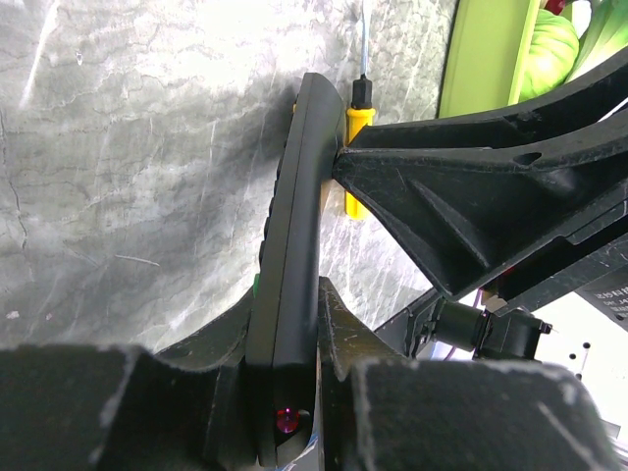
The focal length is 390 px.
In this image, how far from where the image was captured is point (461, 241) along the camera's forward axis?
0.15 metres

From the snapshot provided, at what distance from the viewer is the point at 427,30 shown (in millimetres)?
346

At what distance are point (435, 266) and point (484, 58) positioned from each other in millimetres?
288

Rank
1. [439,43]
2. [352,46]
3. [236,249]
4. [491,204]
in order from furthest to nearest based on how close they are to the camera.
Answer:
[439,43]
[352,46]
[236,249]
[491,204]

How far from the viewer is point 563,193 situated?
0.417 ft

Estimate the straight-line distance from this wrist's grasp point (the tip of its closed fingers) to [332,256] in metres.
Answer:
0.15

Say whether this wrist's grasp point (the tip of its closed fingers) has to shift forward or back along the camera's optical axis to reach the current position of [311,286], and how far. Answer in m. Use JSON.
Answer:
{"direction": "back", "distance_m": 0.054}

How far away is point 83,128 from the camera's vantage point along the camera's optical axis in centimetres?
13.4

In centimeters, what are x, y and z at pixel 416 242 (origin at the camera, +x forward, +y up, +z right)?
(17.1, -0.2, 4.6)

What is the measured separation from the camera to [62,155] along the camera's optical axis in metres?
0.13

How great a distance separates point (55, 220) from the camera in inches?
5.23

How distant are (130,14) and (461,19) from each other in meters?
0.35

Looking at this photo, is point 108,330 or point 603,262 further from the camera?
point 108,330

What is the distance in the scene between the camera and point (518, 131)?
0.545 feet

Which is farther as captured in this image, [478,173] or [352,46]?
[352,46]

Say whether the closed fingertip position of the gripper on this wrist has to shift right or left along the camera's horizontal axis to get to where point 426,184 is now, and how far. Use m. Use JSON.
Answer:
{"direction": "right", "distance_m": 0.052}

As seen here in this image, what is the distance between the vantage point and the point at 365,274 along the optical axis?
354mm

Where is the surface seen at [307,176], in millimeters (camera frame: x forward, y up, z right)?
(124, 20, -2)

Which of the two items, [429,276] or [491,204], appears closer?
[491,204]

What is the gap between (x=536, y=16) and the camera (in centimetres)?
32.7

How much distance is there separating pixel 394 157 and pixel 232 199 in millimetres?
87

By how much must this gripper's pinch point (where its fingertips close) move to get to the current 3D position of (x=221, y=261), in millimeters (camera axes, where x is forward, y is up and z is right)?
(53, 5, -42)

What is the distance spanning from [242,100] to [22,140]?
9.7 centimetres

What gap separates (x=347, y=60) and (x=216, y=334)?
22.3 cm

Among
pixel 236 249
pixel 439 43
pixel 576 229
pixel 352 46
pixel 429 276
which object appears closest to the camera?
pixel 576 229

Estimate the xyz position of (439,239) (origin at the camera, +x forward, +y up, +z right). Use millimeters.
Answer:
(168, -1, 55)
